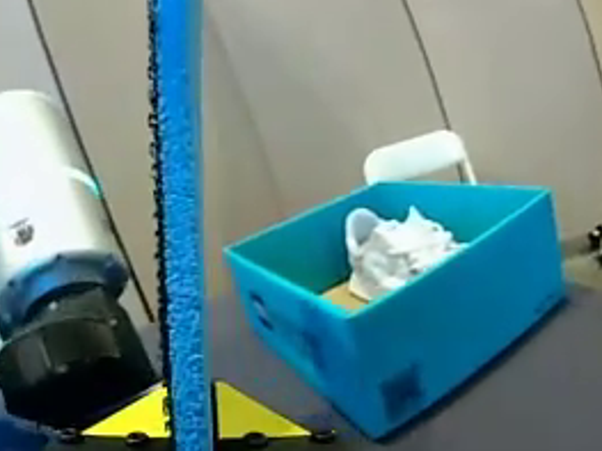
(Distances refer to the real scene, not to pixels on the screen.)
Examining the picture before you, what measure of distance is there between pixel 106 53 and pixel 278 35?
72.9cm

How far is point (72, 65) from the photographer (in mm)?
1455

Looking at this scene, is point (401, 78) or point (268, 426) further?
point (401, 78)

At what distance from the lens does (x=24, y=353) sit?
191mm

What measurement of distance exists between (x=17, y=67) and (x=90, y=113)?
12.43 inches

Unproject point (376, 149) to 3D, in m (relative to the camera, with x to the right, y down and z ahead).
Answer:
(0.326, -0.314, 2.016)

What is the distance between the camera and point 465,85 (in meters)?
1.947

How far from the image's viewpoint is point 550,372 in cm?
42.9

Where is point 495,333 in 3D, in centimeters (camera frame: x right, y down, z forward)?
(21.2, 11.3, 47.9)

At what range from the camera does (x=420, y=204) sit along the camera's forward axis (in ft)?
2.393

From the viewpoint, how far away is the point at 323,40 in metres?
1.927

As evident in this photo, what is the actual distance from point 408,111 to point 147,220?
1.177 meters

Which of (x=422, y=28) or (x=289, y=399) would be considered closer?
(x=289, y=399)

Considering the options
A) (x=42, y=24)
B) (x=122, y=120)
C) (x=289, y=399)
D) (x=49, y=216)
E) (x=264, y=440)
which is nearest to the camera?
(x=264, y=440)

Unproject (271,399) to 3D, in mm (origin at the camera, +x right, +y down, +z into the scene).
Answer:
(-29, 208, 551)

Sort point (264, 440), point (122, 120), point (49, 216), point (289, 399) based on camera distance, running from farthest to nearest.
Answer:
point (122, 120)
point (289, 399)
point (49, 216)
point (264, 440)

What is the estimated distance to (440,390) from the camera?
453 millimetres

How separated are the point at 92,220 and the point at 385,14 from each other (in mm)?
1910

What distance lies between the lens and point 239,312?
83.8 cm

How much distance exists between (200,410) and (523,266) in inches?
19.11

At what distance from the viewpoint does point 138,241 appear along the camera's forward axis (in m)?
1.645

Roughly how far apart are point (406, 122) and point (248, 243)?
58.15 inches
